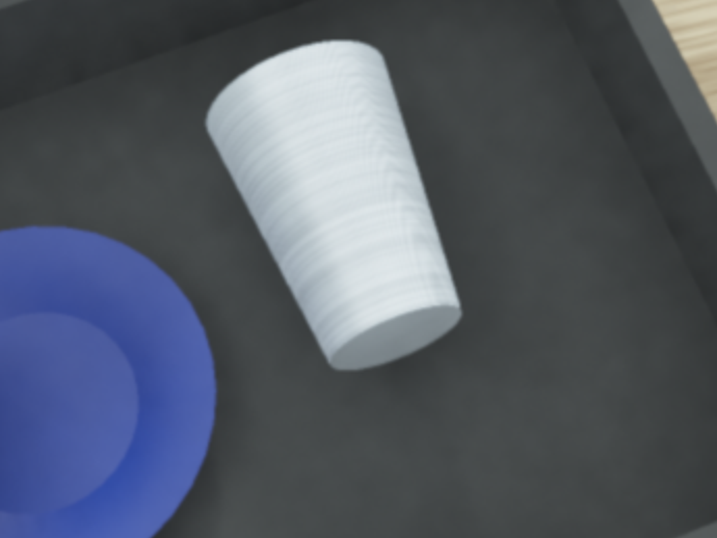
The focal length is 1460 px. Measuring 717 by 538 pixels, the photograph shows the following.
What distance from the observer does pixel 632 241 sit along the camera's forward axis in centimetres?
59.1

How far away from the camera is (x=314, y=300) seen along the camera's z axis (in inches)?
20.99

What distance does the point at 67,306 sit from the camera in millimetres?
587

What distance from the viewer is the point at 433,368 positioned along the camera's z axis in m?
0.577

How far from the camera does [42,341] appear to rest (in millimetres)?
584

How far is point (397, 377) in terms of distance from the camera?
0.577 m

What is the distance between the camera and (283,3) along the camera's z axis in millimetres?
630

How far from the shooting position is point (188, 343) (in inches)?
22.41
